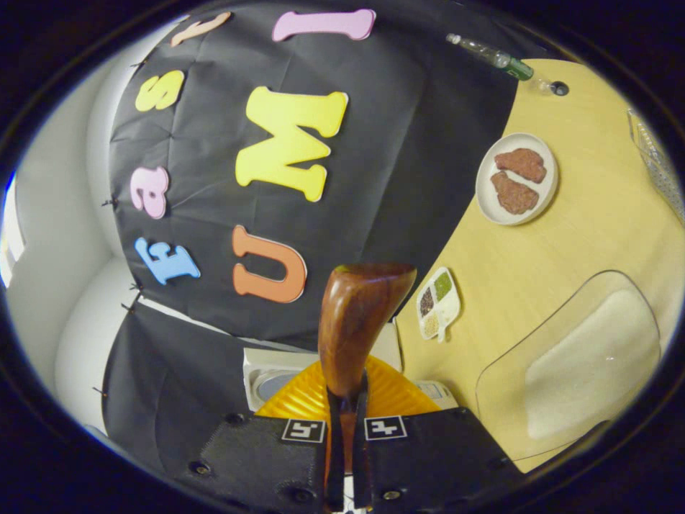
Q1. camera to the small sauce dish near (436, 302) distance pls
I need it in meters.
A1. The small sauce dish near (436, 302) sits about 0.525 m away.

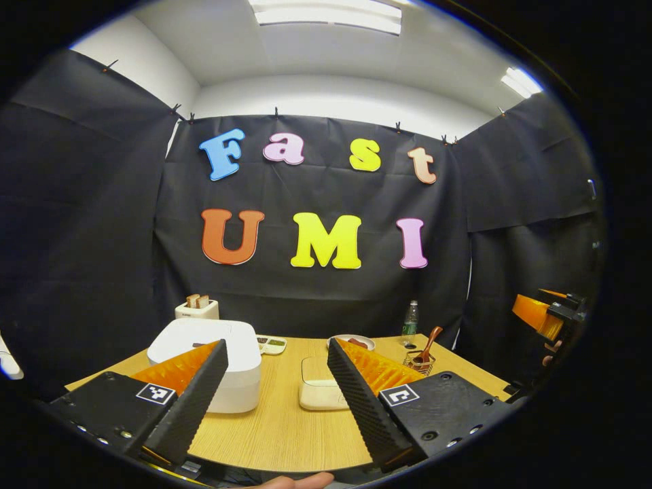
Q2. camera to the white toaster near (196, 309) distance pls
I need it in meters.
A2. The white toaster near (196, 309) sits about 0.645 m away.

